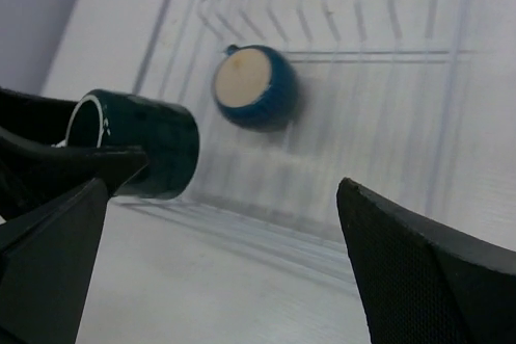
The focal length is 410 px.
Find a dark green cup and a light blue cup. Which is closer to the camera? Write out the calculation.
Dark green cup: at (107, 117), depth ≈ 29.7 cm
Light blue cup: at (254, 82), depth ≈ 38.3 cm
Comparison: 29.7 < 38.3
Closer to the camera: dark green cup
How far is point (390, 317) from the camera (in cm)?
10.6
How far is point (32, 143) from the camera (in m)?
0.23
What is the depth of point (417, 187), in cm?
35.6
